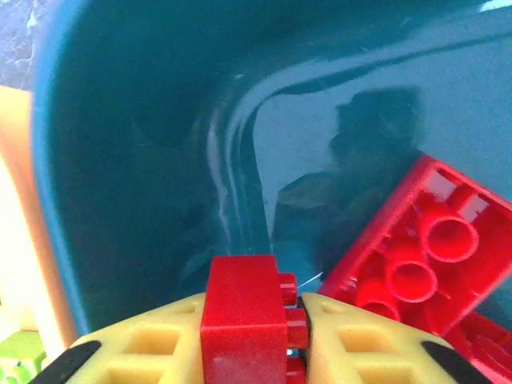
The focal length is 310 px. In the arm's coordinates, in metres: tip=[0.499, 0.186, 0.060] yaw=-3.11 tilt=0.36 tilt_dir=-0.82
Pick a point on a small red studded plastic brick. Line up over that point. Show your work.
Small red studded plastic brick: pixel (242, 308)
Spot straight below the gripper: (260, 307)
Error right in the picture ≈ 0.000 m
Error up in the picture ≈ 0.012 m
Picture right, in the arm's axes = (cos(yaw), sin(yaw)) = (cos(-3.11), sin(-3.11)) = (-1.000, -0.032)
Picture up, in the arm's axes = (-sin(yaw), cos(yaw)) = (0.032, -1.000)
Move = error right × picture right + error up × picture up = 0.000 × (-1.000, -0.032) + 0.012 × (0.032, -1.000) = (0.000, -0.012) m
Goal = tip + move = (0.499, 0.186) + (0.000, -0.012) = (0.499, 0.174) m
Length of the move = √(0.000² + (-0.012)²) = 0.012 m
Lined up before moving (within 0.02 m)? 0.012 < 0.02, so yes
